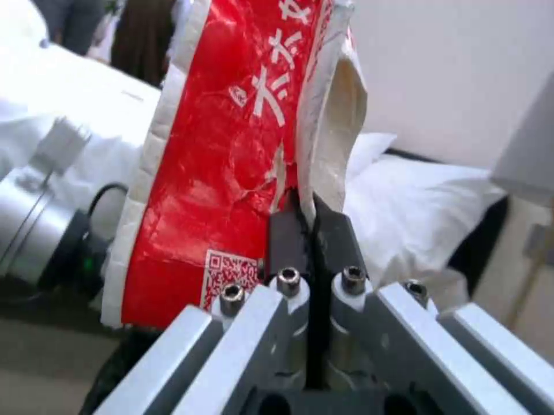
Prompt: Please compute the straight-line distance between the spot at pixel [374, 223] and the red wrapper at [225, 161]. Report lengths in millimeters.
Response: 827

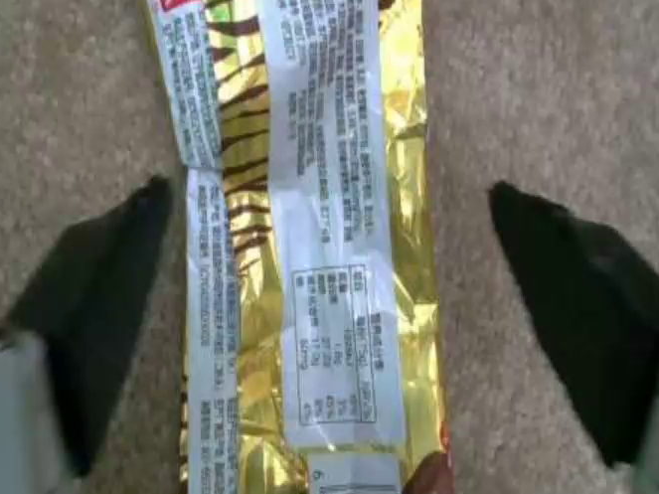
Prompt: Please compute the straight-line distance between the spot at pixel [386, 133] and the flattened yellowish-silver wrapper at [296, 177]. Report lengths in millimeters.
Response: 28

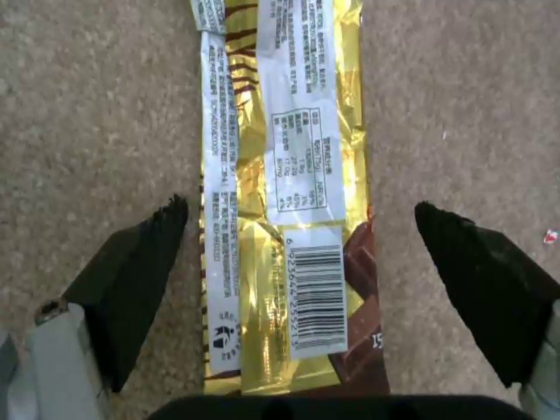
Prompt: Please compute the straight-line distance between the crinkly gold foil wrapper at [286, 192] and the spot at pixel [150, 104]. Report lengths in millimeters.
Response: 63

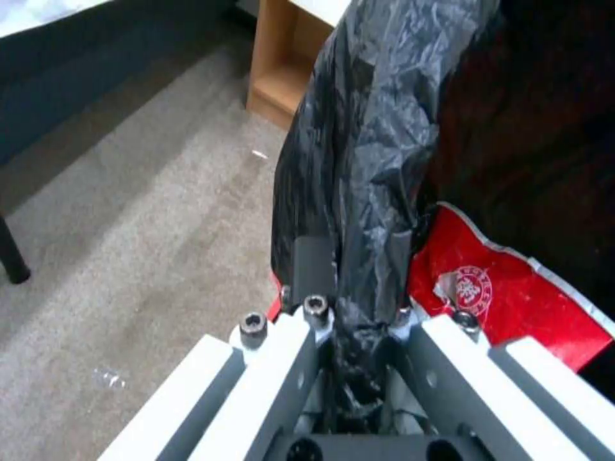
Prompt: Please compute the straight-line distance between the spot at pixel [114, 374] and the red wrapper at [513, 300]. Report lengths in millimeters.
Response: 554

